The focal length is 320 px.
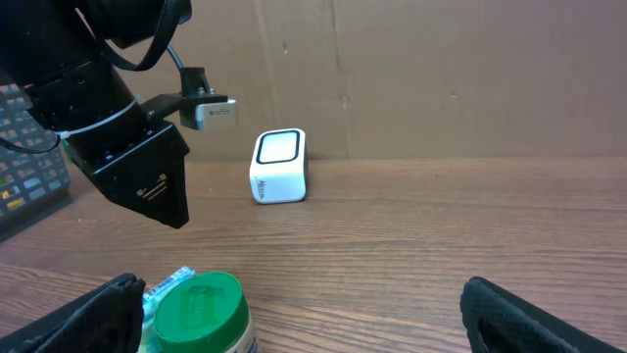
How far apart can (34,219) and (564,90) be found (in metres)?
0.94

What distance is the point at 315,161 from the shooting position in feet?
2.17

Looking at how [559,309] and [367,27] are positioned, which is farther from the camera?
[367,27]

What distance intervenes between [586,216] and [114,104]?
0.51m

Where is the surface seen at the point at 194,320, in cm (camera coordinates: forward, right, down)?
(22.3, -8.2, 10.3)

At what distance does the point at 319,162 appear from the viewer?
0.66 meters

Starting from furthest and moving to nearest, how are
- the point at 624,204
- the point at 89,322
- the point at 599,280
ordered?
the point at 624,204
the point at 599,280
the point at 89,322

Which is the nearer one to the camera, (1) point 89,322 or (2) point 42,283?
(1) point 89,322

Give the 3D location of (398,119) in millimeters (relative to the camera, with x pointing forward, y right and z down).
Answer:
(587, 161, -103)

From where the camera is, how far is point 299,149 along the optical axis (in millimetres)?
531

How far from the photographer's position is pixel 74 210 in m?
0.62

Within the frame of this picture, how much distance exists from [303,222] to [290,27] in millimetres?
353

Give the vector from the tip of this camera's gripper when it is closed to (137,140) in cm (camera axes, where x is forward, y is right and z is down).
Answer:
(14.3, -13.0, -6.1)

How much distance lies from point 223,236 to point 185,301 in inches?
8.73

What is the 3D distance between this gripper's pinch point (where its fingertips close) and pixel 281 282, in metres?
0.28

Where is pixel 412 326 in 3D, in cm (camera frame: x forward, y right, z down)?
(28.6, 9.3, 13.7)

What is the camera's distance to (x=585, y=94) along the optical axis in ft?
1.58

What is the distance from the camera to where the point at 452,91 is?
0.54m

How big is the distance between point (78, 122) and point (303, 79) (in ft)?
1.47

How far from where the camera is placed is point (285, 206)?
514 millimetres

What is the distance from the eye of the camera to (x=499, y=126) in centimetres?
54.0

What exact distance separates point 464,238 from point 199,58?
0.60m

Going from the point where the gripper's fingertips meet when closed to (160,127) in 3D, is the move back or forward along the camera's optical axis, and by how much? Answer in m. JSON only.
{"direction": "forward", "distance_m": 0.150}

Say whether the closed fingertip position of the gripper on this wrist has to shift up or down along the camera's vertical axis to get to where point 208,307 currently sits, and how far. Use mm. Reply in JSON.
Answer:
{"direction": "down", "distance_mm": 63}

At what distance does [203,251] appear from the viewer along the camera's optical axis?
43.5 centimetres

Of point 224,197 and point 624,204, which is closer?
point 624,204

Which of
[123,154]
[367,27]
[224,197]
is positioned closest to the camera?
[123,154]
